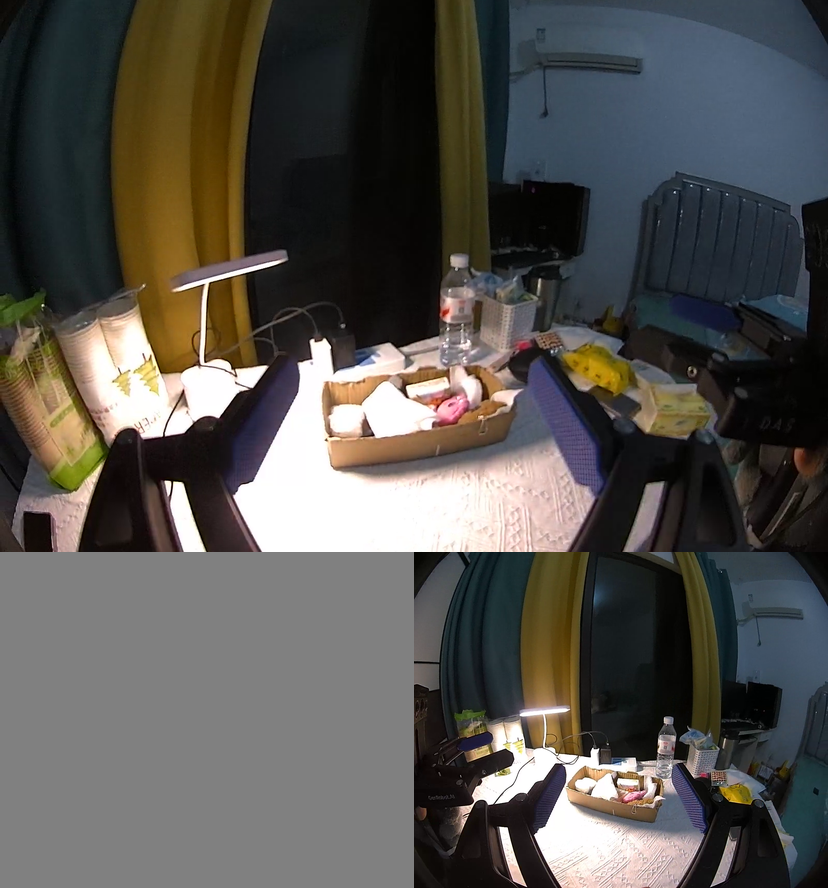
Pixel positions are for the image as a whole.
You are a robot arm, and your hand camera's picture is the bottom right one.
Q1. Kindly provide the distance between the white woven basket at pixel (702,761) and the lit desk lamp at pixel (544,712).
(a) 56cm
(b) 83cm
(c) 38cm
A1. (a)

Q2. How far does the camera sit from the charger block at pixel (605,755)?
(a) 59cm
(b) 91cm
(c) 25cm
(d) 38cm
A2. (a)

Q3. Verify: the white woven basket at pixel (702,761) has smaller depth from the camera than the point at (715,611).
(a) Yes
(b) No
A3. (a)

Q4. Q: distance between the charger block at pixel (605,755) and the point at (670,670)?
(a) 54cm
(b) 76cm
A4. (b)

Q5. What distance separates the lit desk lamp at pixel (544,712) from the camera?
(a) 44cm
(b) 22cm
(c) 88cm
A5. (a)

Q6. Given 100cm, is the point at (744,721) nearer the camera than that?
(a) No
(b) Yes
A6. (a)

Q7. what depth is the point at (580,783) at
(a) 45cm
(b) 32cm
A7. (a)

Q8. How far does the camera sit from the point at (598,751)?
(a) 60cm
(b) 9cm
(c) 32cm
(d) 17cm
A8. (a)

